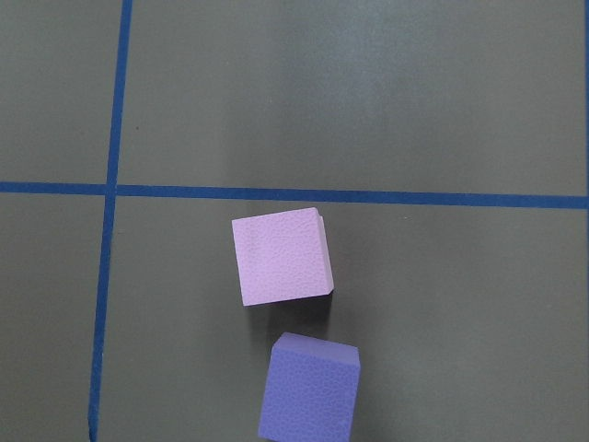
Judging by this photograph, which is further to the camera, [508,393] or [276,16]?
[276,16]

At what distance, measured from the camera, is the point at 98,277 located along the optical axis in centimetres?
37.7

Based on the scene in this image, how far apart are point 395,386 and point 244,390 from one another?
0.405 feet

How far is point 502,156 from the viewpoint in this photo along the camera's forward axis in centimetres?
34.1

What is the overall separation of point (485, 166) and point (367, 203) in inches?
3.88

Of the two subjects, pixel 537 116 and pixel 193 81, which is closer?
pixel 537 116

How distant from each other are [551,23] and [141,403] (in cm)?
46.6

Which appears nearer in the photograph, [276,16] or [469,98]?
[469,98]

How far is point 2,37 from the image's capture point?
406mm

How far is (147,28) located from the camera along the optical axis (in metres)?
0.388

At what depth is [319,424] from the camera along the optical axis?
285 millimetres

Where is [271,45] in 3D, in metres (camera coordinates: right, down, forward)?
(-0.021, -0.152, 0.372)

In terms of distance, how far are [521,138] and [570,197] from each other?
0.059 meters

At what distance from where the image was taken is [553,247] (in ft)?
1.089

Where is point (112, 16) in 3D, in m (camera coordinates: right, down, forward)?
(-0.169, -0.189, 0.393)

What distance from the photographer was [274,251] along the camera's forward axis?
11.66 inches

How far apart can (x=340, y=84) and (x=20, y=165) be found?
30.2 cm

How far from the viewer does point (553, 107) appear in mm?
339

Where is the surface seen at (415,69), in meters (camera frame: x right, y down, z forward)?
(0.101, -0.125, 0.355)

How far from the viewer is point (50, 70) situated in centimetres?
39.7

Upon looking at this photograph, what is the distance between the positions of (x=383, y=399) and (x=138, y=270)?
0.233m
